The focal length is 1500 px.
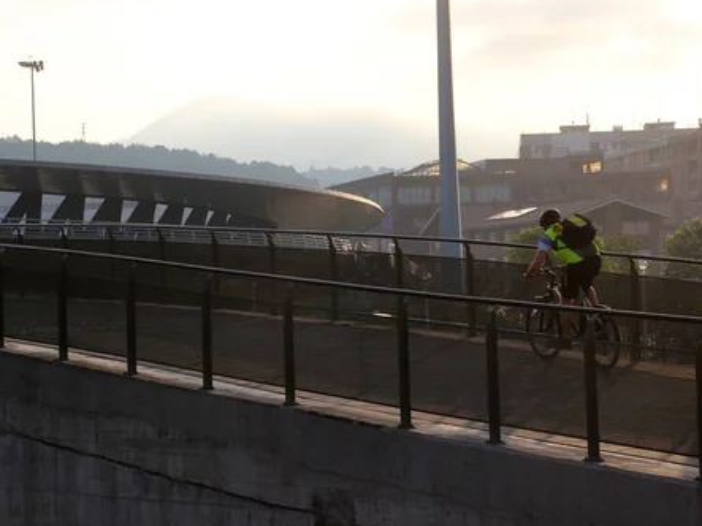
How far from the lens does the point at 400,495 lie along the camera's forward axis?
10.3 m

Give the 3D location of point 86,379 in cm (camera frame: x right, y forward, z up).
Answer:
(-226, 1276, -99)

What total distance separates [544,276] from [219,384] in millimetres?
5973

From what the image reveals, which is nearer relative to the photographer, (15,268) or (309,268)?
(15,268)

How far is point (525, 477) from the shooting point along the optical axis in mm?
9506

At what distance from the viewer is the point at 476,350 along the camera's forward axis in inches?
412

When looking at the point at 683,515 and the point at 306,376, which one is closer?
the point at 683,515

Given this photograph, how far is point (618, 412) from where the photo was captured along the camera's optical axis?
31.9ft

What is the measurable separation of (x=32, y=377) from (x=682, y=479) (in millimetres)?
6425

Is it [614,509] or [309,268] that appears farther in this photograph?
[309,268]

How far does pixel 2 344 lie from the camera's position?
14.1 meters

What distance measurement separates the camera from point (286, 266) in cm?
2019

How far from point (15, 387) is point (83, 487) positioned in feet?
4.46

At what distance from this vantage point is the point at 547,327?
10421mm

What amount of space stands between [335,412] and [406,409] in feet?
1.86

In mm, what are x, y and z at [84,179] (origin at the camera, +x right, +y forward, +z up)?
(-12305, 69069, 3845)

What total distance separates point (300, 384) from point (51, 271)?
3410mm

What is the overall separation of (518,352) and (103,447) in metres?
3.93

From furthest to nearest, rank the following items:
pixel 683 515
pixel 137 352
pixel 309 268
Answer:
pixel 309 268 > pixel 137 352 > pixel 683 515

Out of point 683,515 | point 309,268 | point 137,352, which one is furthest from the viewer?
point 309,268

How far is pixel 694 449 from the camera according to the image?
934 cm

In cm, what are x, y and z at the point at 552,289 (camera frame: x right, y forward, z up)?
(214, 1597, -28)

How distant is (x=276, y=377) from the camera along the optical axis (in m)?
11.8
